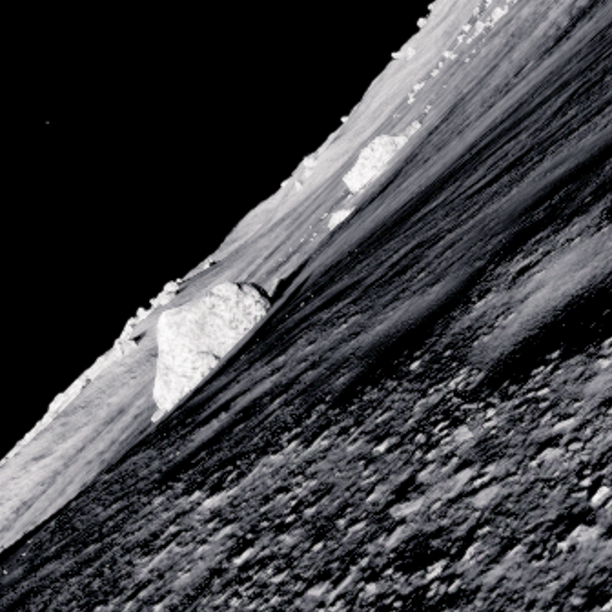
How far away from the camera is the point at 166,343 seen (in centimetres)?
2177

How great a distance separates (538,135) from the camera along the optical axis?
6925mm

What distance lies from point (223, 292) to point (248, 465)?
20.6m

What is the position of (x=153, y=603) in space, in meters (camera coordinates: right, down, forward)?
(-0.57, 1.12, 2.48)

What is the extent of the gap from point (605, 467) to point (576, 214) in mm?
1658

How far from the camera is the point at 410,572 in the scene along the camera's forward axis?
1.42 metres

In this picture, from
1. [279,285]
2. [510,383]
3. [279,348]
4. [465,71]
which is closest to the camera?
[510,383]

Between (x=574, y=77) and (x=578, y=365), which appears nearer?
(x=578, y=365)

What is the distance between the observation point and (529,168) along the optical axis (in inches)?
199

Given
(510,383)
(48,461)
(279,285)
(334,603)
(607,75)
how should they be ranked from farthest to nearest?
(48,461), (279,285), (607,75), (510,383), (334,603)

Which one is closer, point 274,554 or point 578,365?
point 578,365

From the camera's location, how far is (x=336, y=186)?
78.0 m

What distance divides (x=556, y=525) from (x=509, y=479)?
23 cm

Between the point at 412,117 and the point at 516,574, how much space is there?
6957cm

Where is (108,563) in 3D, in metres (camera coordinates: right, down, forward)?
(-1.04, 1.35, 3.45)

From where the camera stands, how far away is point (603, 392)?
1400 mm

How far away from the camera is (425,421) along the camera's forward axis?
6.54 feet

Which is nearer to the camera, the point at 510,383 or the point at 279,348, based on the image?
the point at 510,383

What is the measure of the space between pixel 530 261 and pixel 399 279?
2353 mm

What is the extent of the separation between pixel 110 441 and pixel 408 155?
3600 centimetres

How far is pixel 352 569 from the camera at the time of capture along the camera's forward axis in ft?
5.32

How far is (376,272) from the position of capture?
244 inches

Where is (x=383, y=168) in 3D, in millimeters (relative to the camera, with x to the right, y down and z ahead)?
(6237, -11021, 44622)
